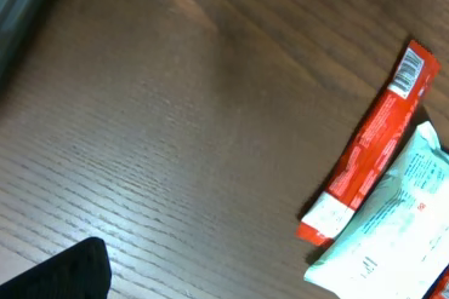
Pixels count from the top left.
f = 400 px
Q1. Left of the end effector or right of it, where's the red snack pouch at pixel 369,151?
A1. right

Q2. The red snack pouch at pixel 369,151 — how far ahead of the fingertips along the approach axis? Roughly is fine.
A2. 16 centimetres

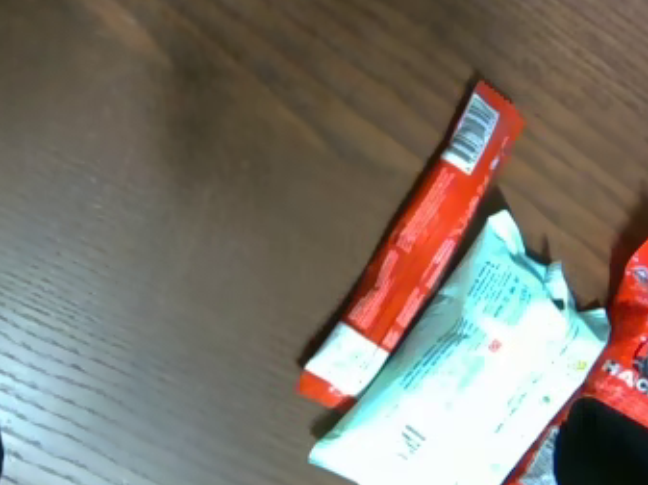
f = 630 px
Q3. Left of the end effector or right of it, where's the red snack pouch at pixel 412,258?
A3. right

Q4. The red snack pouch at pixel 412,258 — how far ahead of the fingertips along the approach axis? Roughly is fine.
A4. 16 centimetres

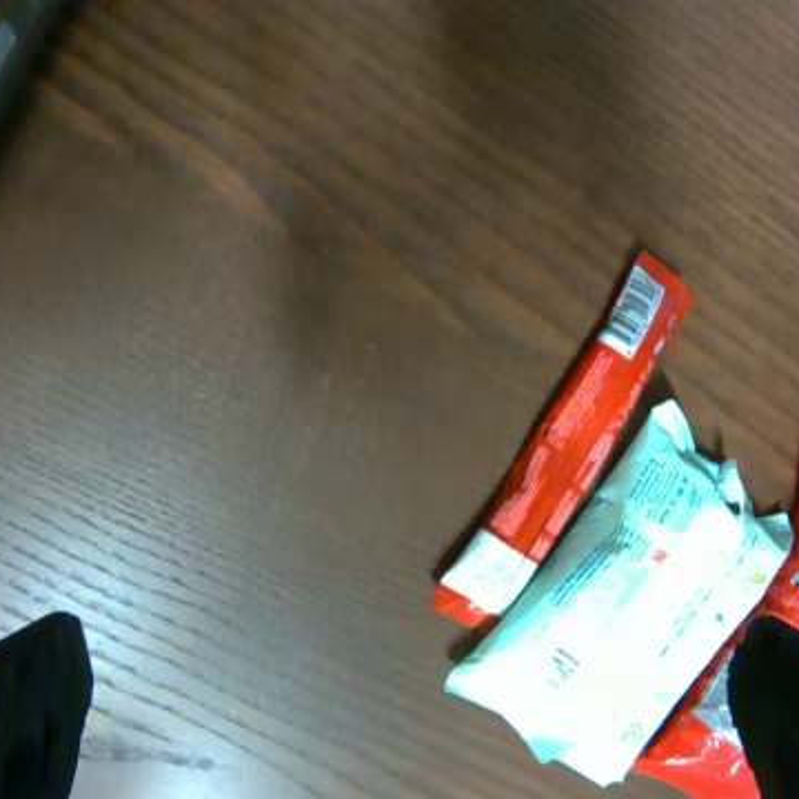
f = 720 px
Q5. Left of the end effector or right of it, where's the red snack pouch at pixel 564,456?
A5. right

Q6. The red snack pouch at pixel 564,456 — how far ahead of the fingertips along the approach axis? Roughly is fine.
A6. 16 centimetres

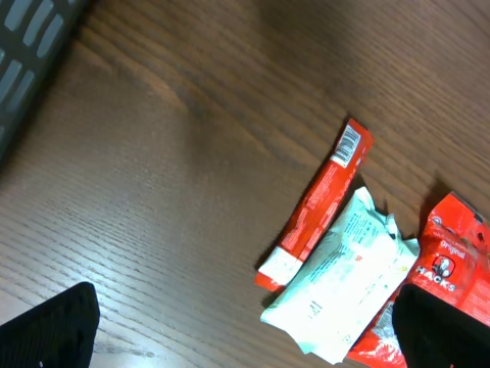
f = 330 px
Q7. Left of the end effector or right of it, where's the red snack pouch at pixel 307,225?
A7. right

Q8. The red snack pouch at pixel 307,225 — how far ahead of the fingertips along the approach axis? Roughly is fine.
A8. 16 centimetres

